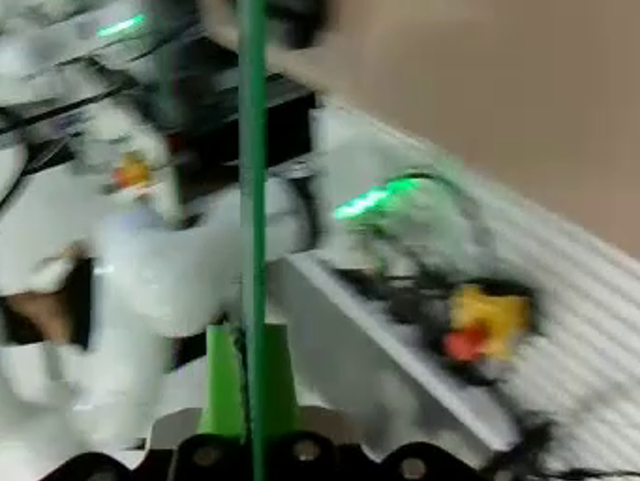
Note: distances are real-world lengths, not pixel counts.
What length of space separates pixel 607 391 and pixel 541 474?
201 mm

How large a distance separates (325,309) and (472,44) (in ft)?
2.418

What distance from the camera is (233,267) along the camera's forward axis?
86.0 centimetres

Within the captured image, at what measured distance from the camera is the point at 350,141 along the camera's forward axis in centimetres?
97.9

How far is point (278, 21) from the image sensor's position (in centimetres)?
67.4

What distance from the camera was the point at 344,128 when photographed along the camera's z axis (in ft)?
3.320

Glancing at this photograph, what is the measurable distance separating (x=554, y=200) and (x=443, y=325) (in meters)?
0.485

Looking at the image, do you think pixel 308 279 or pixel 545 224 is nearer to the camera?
pixel 545 224

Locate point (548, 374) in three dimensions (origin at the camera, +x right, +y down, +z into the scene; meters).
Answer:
(0.293, 0.172, 0.817)

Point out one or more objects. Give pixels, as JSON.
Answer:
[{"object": "board", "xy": [250, 74]}]

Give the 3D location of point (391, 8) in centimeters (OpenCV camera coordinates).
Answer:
(6.8, -20.6, 58.1)

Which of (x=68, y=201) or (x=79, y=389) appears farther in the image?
(x=68, y=201)

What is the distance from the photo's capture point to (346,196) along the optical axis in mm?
937

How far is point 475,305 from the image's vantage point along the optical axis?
2.609ft

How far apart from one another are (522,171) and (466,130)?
6.8cm

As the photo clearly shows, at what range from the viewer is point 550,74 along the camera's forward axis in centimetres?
45.7

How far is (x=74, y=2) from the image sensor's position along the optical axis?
7.748ft

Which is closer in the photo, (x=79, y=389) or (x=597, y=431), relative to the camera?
(x=597, y=431)
